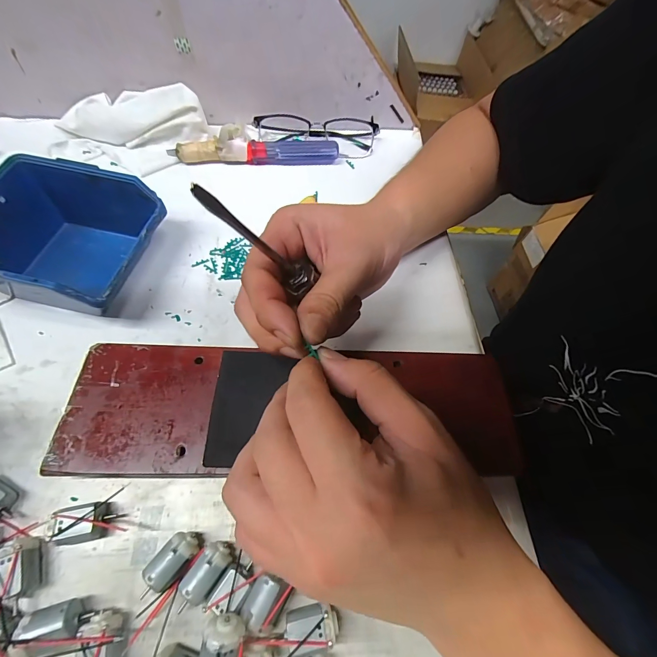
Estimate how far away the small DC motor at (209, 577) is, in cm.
18.8
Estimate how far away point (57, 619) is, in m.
0.167
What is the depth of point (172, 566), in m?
0.180
